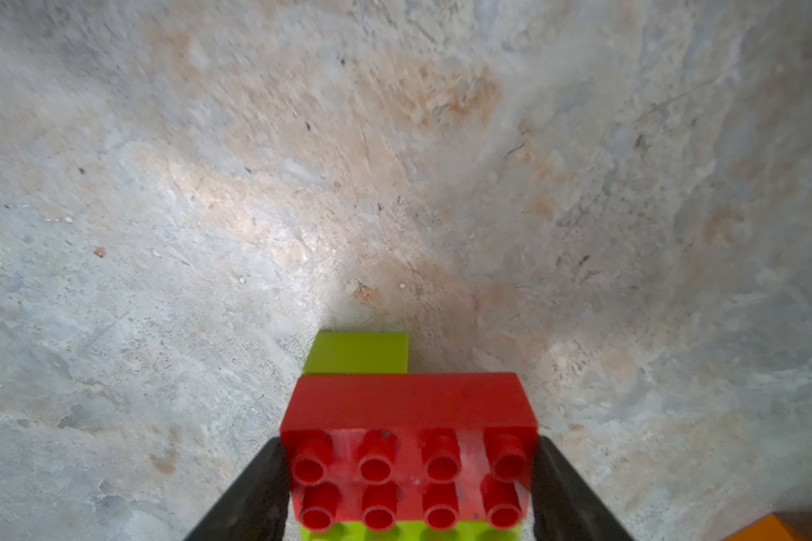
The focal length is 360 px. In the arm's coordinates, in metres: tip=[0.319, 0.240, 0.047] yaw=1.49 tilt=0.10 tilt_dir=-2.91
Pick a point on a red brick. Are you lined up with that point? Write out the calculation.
Red brick: at (407, 404)
Going straight down, the gripper lands at: (405, 452)
Offset right in the image ≈ 0.001 m
Offset up in the image ≈ 0.016 m
Image right, in the arm's axes = (cos(yaw), sin(yaw)) = (cos(1.49), sin(1.49)) = (0.081, 0.997)
Image up, in the arm's axes = (-sin(yaw), cos(yaw)) = (-0.997, 0.081)
Move = offset right * image right + offset up * image up = 0.001 * (0.081, 0.997) + 0.016 * (-0.997, 0.081) = (-0.016, 0.002) m
New position = tip + move = (0.319, 0.240) + (-0.016, 0.002) = (0.303, 0.242) m
Length of the move = sqrt((-0.016)^2 + 0.002^2) = 0.016 m
Lined up (within 0.02 m)? 0.016 < 0.02, so yes
